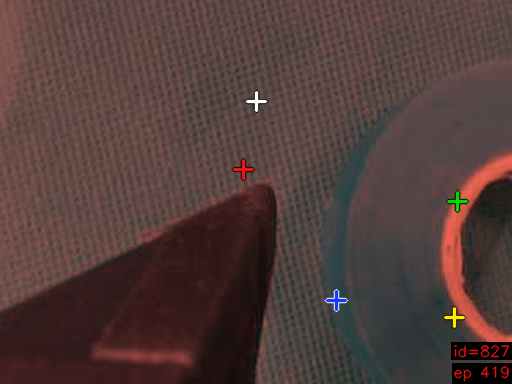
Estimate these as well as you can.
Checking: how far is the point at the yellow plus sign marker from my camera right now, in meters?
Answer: 0.194
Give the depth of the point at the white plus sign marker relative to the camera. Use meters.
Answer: 0.210
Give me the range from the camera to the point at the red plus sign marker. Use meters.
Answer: 0.209
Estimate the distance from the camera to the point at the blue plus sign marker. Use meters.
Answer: 0.200
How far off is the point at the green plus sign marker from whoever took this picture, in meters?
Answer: 0.195
